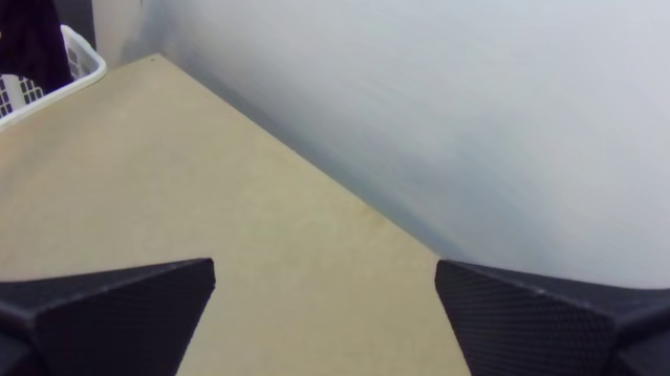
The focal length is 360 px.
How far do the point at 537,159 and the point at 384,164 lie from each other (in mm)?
278

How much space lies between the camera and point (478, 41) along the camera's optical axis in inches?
17.54

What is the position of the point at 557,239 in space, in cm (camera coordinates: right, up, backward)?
(36.4, -8.6, -50.5)

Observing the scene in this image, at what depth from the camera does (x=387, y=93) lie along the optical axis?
22.86 inches

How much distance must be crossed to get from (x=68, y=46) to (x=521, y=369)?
1.067 meters

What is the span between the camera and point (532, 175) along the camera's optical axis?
1.606ft

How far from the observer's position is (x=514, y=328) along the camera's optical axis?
0.067 m

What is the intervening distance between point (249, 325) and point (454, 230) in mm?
407

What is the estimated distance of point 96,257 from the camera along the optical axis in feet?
1.225

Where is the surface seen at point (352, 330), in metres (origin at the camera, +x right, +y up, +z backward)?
(0.022, -0.170, -0.406)

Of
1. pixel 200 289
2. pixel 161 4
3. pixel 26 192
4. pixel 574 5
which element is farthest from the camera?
pixel 161 4

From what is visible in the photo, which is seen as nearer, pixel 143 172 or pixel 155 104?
pixel 143 172

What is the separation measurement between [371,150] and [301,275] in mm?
303

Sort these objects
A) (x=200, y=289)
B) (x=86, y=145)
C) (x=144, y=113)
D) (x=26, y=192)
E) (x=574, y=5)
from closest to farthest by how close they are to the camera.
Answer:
(x=200, y=289)
(x=574, y=5)
(x=26, y=192)
(x=86, y=145)
(x=144, y=113)

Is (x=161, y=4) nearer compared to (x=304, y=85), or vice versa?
(x=304, y=85)

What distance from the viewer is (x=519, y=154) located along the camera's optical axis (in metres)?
0.488

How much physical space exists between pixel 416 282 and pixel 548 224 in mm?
244

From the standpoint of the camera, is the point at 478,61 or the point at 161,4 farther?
the point at 161,4

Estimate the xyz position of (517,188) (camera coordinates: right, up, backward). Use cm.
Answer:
(28.6, -0.2, -51.4)

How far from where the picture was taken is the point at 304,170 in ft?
1.854

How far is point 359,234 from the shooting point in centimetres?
50.6

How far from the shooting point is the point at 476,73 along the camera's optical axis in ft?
1.551

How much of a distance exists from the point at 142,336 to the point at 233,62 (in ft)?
2.610
